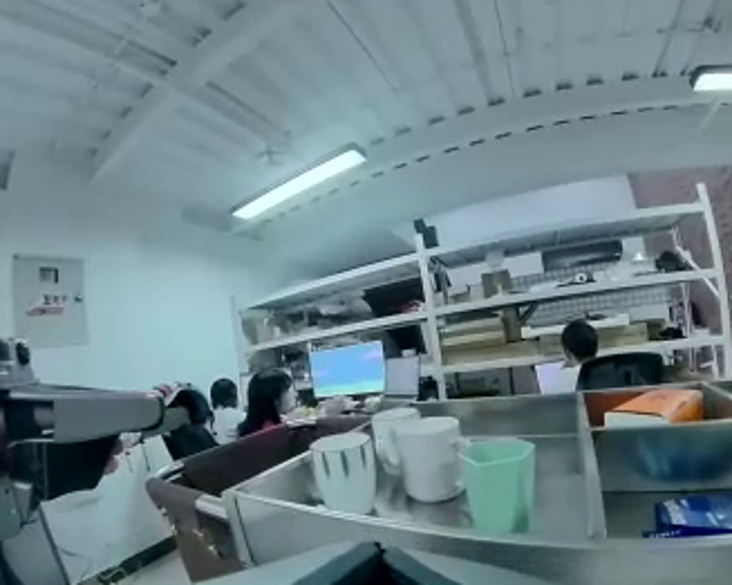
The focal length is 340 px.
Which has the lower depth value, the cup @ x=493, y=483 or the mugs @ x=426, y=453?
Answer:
The cup
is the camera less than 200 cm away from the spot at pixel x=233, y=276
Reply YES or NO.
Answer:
NO
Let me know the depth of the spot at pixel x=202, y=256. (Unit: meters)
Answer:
3.142 m
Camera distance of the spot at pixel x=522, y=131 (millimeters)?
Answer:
2756 mm
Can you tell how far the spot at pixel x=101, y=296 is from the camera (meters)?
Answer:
2.045 m
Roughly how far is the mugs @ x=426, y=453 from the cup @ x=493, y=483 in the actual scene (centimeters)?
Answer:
13.8 cm
